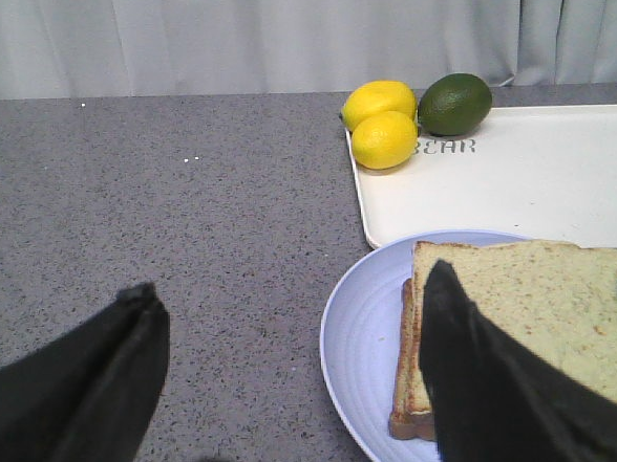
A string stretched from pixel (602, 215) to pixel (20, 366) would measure 20 inches.
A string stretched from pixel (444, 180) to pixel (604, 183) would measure 6 inches.
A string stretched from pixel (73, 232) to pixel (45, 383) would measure 17 inches.
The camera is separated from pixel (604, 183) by 20 inches.
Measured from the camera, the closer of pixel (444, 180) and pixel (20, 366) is pixel (20, 366).
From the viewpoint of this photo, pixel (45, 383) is 3 inches away.
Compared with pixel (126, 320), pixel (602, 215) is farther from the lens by 15 inches.
